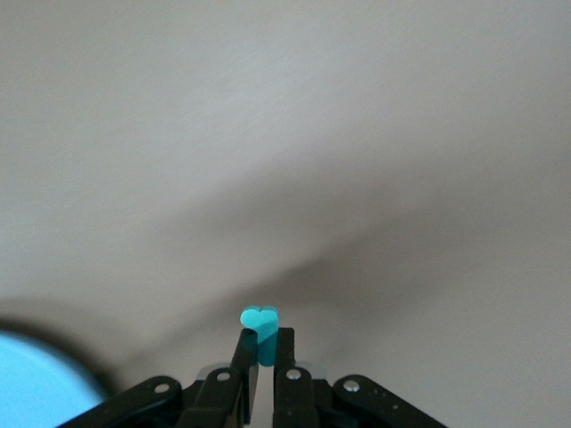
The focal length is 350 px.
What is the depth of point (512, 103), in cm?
21.8
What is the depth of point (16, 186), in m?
0.223
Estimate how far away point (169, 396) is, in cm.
10.6
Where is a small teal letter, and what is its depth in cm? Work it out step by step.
Position in the image: (260, 318)
Edges: (259, 307), (259, 363)
Span in pixels = 363 - 307 = 56 px
True span: about 2.5 cm
Distance from the camera = focal length * true span / span in pixels = 350 * 2.5 / 56 = 15.6 cm
